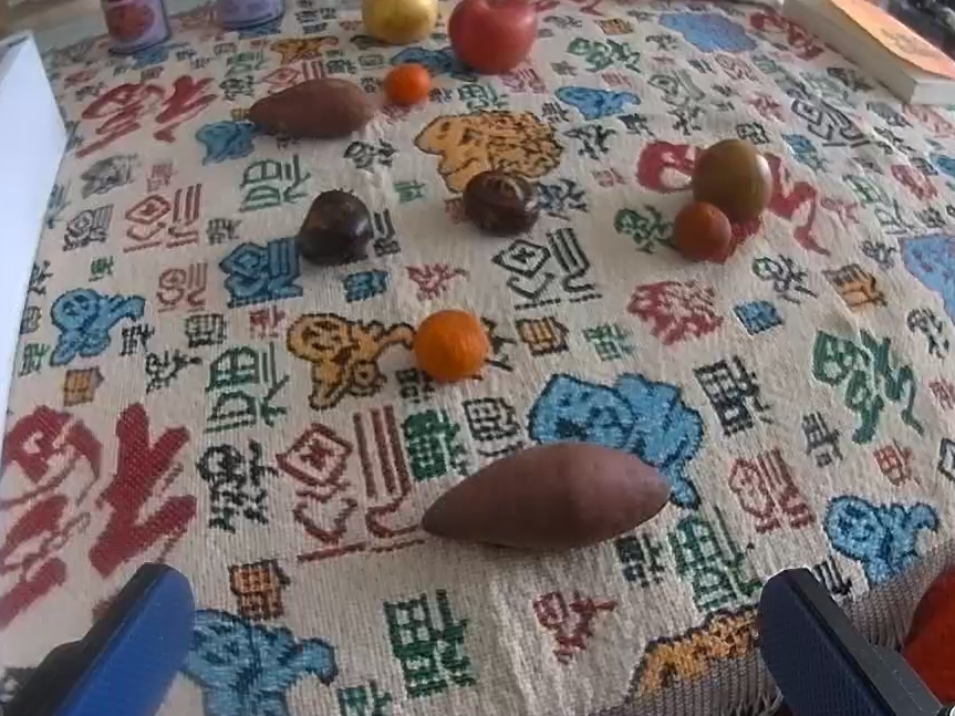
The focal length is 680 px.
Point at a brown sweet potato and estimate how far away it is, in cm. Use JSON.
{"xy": [545, 497], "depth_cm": 23.0}
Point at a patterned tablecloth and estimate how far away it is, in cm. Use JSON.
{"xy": [703, 417], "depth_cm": 29.0}
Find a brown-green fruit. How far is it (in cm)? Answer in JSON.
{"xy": [733, 179], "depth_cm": 35.3}
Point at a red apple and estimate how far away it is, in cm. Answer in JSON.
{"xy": [492, 30], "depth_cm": 45.4}
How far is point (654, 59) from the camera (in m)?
0.51
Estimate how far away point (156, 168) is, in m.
0.42
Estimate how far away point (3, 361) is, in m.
0.30
